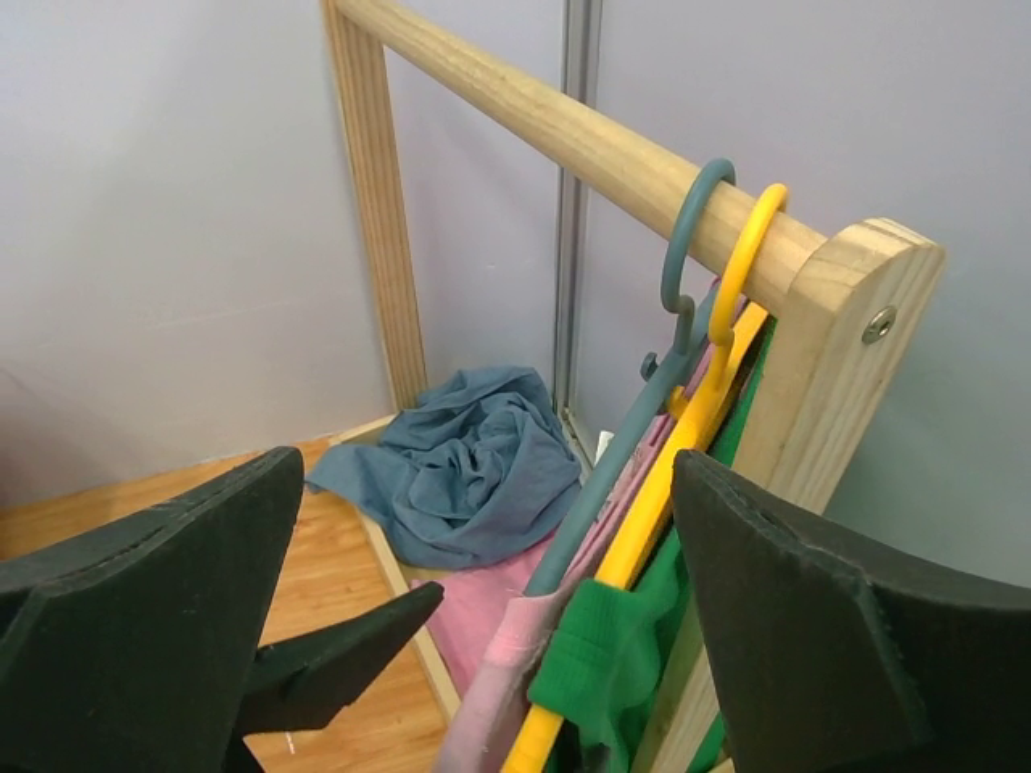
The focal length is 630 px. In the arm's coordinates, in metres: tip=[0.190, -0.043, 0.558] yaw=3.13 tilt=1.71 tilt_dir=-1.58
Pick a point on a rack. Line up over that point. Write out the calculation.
Rack: pixel (846, 297)
Spot straight below the gripper: (497, 667)
Offset right in the image ~ 0.095 m
Offset up in the image ~ 0.038 m
Image right, in the arm's axes = (cos(yaw), sin(yaw)) = (cos(3.13), sin(3.13)) = (-1.000, 0.012)
Image up, in the arm's axes = (-sin(yaw), cos(yaw)) = (-0.012, -1.000)
Move = offset right * image right + offset up * image up = 0.095 * (-1.000, 0.012) + 0.038 * (-0.012, -1.000) = (-0.095, -0.037) m
New position = tip + move = (0.190, -0.043) + (-0.095, -0.037) = (0.095, -0.080) m
Distance to move = sqrt((-0.095)**2 + (-0.037)**2) = 0.102 m
Already lined up (within 0.02 m)? 0.102 >= 0.02, so no
